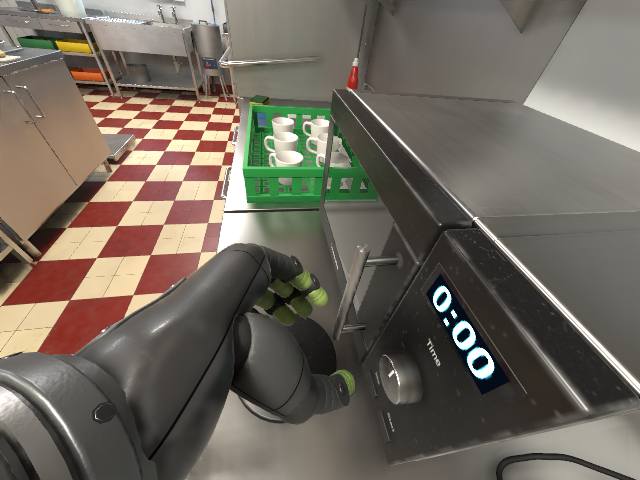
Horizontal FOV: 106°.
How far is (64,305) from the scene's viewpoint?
1.308m

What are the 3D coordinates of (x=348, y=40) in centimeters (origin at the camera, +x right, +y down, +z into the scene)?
(14.2, -99.7, 120.8)

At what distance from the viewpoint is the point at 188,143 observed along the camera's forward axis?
281.7 cm

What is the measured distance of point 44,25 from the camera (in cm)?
301.4

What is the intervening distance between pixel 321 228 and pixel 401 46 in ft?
3.093

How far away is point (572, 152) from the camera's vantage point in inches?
11.97

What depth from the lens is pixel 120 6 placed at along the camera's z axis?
3409 mm

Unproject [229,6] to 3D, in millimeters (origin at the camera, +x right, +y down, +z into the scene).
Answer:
(-395, -1020, 1056)

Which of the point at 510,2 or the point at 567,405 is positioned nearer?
the point at 567,405

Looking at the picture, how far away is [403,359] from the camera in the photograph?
0.698ft

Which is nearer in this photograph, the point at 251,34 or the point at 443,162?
the point at 443,162

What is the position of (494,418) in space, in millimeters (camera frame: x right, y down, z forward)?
(98, 100, 136)

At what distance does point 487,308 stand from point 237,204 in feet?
1.963

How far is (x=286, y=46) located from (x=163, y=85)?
11.886ft

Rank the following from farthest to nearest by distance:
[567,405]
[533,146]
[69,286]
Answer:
[69,286]
[533,146]
[567,405]

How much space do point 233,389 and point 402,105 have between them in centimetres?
43.5

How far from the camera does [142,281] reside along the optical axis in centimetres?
145.9

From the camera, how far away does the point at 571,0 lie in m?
0.446

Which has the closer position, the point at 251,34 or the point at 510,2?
the point at 510,2

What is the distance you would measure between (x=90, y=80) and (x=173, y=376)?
17.403 ft

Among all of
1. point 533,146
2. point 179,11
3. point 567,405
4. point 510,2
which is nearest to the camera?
point 567,405

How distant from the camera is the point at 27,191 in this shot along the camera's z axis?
55.71 inches

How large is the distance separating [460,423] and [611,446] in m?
0.380
